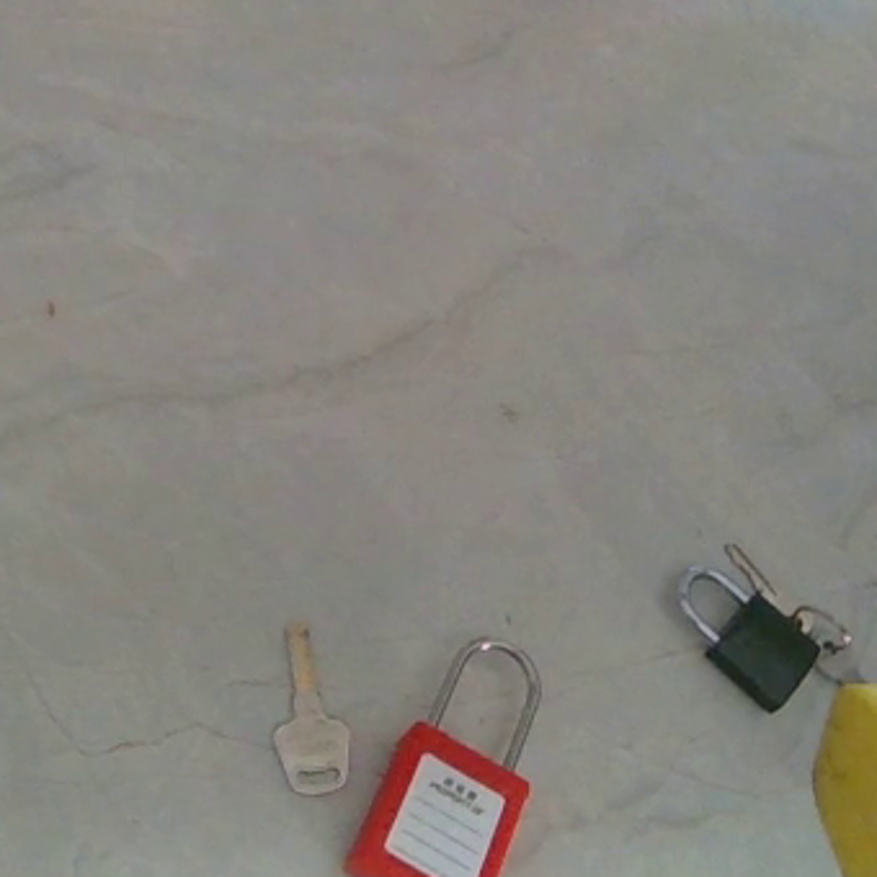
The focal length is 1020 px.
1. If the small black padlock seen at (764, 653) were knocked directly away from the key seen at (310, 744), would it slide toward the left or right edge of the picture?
right
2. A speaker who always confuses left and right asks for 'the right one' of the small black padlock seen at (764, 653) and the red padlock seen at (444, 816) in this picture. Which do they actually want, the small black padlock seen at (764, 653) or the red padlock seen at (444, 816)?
the red padlock
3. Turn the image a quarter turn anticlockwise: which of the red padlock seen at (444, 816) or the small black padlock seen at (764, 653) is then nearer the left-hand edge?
the small black padlock
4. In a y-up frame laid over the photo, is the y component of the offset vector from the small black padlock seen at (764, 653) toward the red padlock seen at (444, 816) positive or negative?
negative
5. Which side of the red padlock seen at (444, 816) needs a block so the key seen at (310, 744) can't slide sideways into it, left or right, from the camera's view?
left
